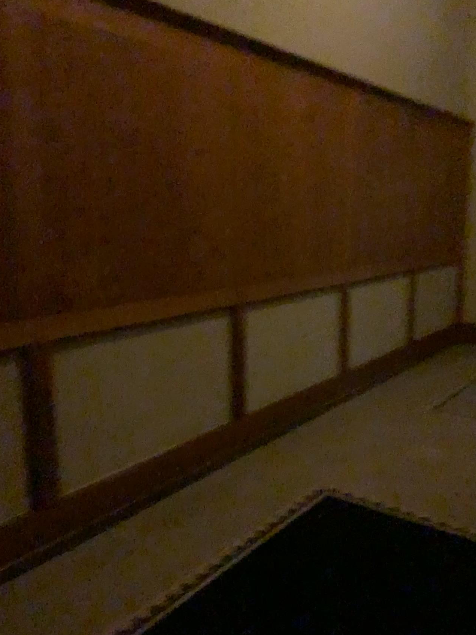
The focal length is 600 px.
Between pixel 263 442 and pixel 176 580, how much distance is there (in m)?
1.35

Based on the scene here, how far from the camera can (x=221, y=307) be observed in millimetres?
3133

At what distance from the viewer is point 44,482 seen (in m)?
2.39

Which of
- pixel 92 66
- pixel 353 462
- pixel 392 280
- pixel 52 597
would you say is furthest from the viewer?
pixel 392 280

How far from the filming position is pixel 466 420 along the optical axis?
12.6 feet

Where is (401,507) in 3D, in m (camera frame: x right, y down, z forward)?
(0.75, 0.87, 2.75)

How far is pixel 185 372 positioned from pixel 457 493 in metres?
1.44

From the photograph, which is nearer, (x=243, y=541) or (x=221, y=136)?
(x=243, y=541)

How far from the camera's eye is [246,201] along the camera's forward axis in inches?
125

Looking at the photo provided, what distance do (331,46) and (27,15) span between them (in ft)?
6.92

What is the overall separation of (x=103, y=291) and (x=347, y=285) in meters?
2.09

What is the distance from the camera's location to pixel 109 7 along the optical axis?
236 centimetres

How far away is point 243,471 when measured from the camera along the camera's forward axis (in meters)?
3.16

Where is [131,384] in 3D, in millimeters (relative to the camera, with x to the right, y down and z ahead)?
(-477, 298, 2713)

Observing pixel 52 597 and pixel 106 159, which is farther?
pixel 106 159

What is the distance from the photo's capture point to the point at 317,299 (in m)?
3.86

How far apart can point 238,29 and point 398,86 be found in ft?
6.07

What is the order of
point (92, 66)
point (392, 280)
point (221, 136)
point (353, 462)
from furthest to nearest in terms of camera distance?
1. point (392, 280)
2. point (353, 462)
3. point (221, 136)
4. point (92, 66)

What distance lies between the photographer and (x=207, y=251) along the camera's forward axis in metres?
2.98

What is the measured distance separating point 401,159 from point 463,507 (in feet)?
9.08

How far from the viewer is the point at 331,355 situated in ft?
13.4

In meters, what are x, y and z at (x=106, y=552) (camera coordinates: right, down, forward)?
(-0.53, 0.94, 2.43)

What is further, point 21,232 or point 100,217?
point 100,217
